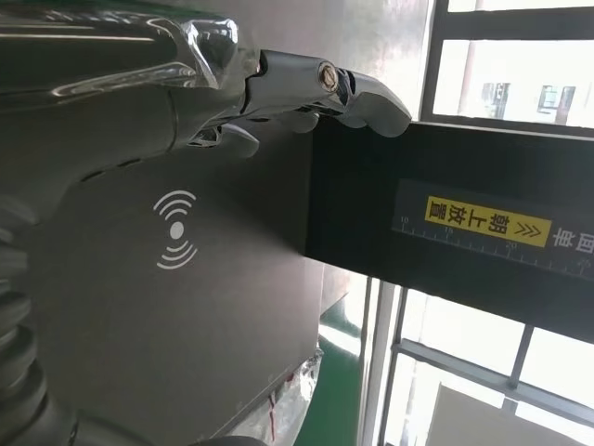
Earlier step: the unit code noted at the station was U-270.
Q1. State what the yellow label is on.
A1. the black panel

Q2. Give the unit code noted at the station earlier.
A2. U-270

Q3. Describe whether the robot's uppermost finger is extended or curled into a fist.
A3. The uppermost finger is extended.

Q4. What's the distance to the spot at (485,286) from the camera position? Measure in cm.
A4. 29.3 cm

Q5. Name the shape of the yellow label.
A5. rectangular

